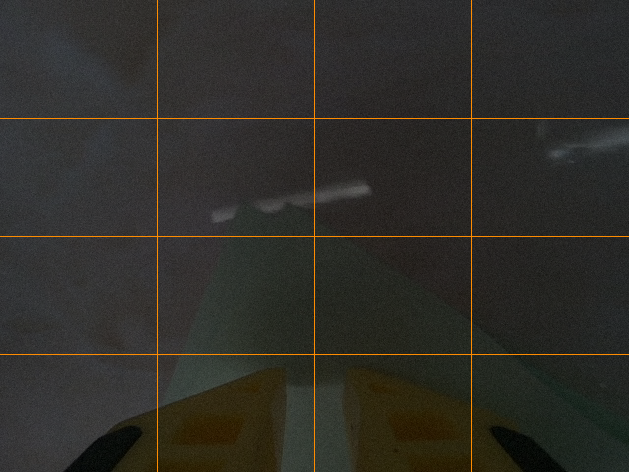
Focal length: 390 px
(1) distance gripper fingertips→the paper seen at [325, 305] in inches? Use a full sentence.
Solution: Distance from the claw tips to the paper seen at [325, 305] is estimated at 0.9in.
